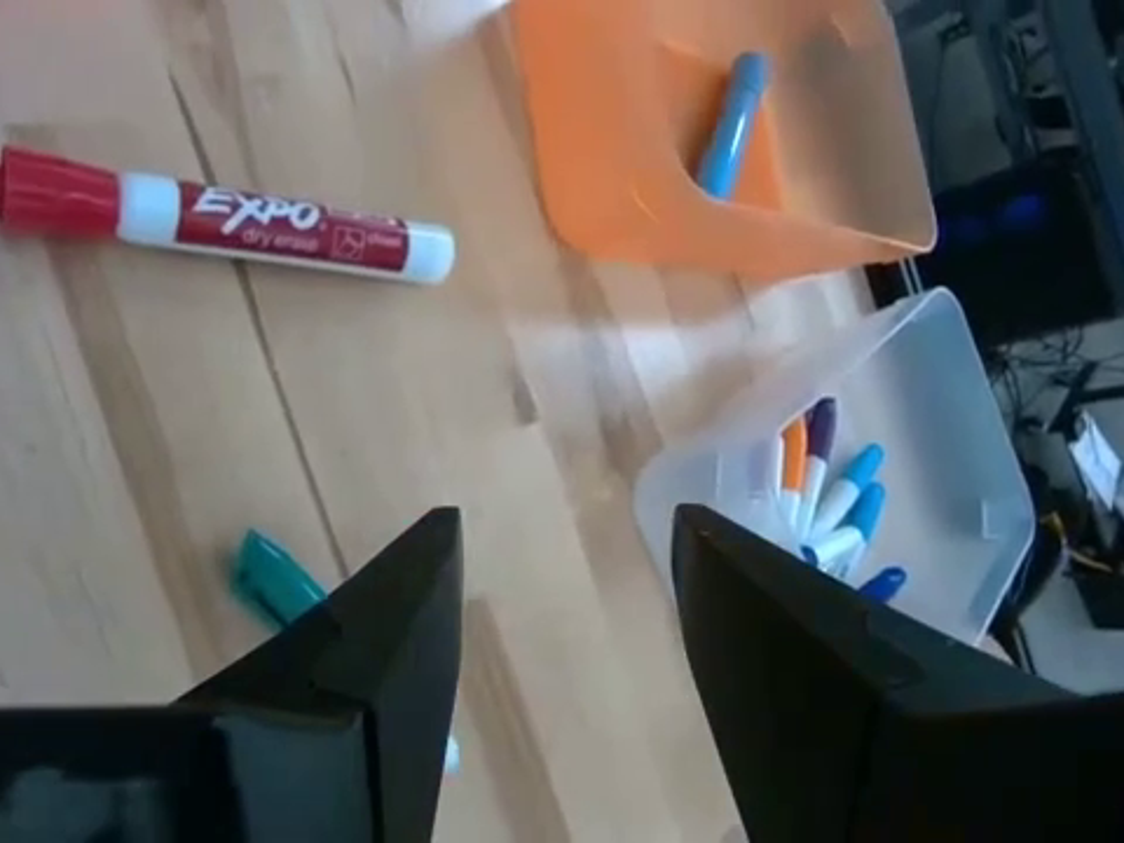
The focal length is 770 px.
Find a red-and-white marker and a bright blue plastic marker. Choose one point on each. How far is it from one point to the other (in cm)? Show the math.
Red-and-white marker: pixel (50, 195), depth ≈ 16.7 cm
Bright blue plastic marker: pixel (720, 162), depth ≈ 33.3 cm
Gap in the image plane ≈ 20.3 cm
Depth gap = 33.3 - 16.7 = 16.6 cm
Straight-line distance = √(gap in the image plane² + depth gap²) = √(20.3² + 16.6²) = 26.2 cm
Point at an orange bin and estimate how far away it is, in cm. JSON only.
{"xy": [626, 59], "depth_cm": 24.1}
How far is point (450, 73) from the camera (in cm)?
26.8
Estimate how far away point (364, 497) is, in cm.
21.8
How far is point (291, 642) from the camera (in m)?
0.069
